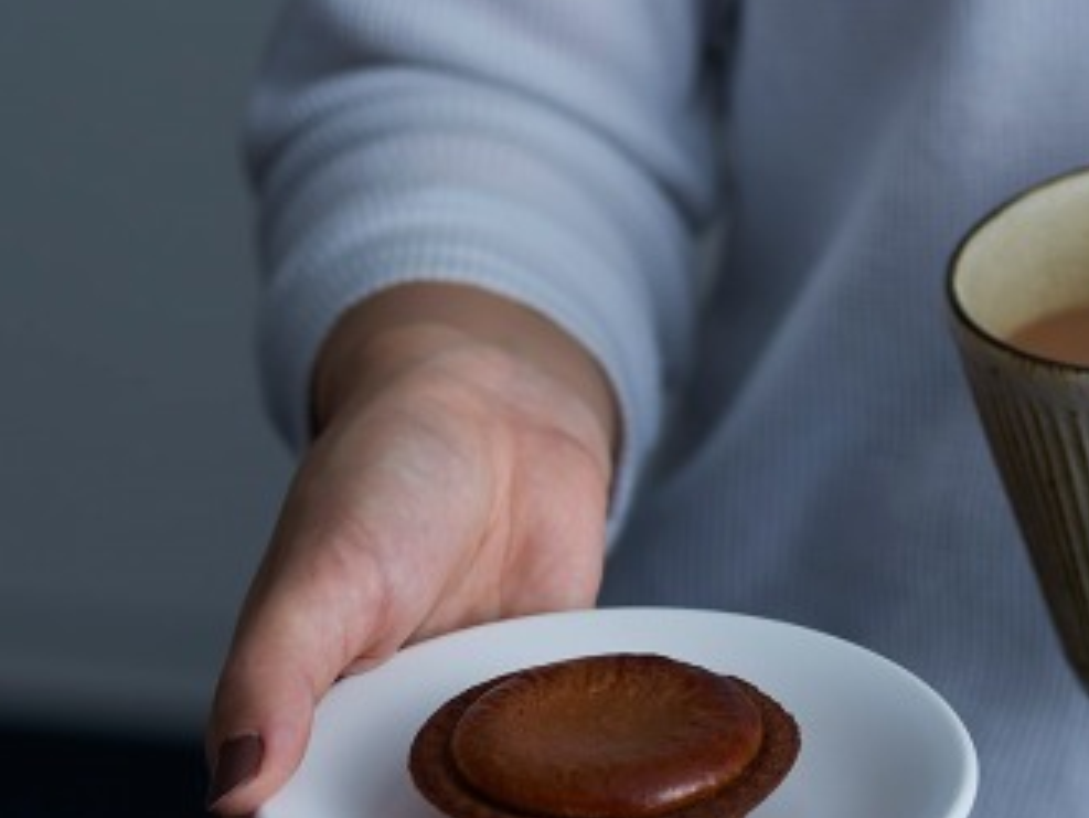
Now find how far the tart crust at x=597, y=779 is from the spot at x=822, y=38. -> 0.289 m
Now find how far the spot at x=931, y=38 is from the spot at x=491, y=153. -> 0.116 m
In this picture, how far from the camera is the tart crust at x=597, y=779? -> 0.765 m
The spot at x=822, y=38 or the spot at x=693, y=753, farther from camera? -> the spot at x=822, y=38
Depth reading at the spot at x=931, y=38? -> 0.964 m
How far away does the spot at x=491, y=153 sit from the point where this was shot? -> 1.002 m
